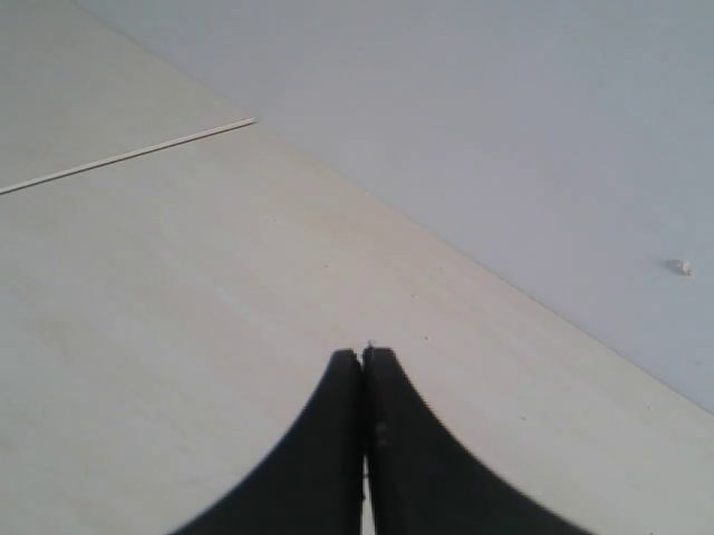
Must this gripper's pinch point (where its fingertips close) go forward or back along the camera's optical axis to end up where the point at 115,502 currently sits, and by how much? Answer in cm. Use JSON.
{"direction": "forward", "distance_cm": 14.5}

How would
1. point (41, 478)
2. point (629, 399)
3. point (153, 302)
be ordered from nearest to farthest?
point (41, 478), point (153, 302), point (629, 399)

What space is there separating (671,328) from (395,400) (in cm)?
61.3

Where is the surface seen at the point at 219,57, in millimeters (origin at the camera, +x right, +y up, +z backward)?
(-166, 228, -677)

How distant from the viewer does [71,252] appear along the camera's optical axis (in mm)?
387

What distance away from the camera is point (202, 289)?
421 mm

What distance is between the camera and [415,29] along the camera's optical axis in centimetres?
57.5

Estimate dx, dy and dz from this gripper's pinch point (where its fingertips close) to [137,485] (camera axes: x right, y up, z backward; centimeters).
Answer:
(-11.0, -9.0, -15.8)

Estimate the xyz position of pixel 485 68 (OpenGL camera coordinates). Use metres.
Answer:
(0.134, 0.179, -0.566)

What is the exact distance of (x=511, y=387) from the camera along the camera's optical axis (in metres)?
0.506

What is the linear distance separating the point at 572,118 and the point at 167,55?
0.500 metres

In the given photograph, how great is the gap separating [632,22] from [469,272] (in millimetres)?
296

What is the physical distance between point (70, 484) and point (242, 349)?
0.146 m

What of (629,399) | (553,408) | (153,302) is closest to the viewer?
(153,302)

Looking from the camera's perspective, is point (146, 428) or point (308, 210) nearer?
point (146, 428)

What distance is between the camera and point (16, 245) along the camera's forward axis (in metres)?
0.369

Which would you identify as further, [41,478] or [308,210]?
[308,210]

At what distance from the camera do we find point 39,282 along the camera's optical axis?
0.352m

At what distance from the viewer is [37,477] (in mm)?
254

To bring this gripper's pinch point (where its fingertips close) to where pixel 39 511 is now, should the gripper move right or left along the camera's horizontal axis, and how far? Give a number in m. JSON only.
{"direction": "left", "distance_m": 0.140}

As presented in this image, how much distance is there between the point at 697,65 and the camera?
0.525 meters

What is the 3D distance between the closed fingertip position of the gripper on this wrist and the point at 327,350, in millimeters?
299

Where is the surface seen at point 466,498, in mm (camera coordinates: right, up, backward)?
(13, -30, -64)

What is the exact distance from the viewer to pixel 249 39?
651mm

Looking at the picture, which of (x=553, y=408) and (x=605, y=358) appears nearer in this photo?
(x=553, y=408)

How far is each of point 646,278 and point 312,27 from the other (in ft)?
1.484

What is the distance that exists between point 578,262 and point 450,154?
184mm
